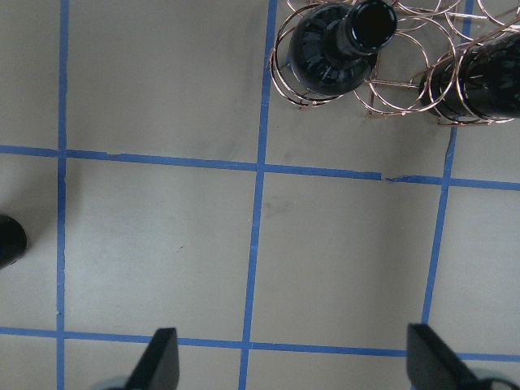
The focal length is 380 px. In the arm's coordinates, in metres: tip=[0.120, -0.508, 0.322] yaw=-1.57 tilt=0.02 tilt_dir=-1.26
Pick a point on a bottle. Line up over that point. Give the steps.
Bottle: at (336, 41)
Spot straight below the gripper: (266, 219)
Error right in the image ~ 0.039 m
Error up in the image ~ 0.148 m
Image right, in the arm's axes = (cos(yaw), sin(yaw)) = (cos(-1.57), sin(-1.57)) = (0.001, -1.000)
Image up, in the arm's axes = (-sin(yaw), cos(yaw)) = (1.000, 0.001)
Move = error right * image right + error up * image up = 0.039 * (0.001, -1.000) + 0.148 * (1.000, 0.001) = (0.148, -0.039) m
Goal = tip + move = (0.120, -0.508) + (0.148, -0.039) = (0.268, -0.547) m
Distance to move = sqrt(0.148**2 + (-0.039)**2) = 0.153 m
Lined up already (within 0.02 m)? 0.153 >= 0.02, so no
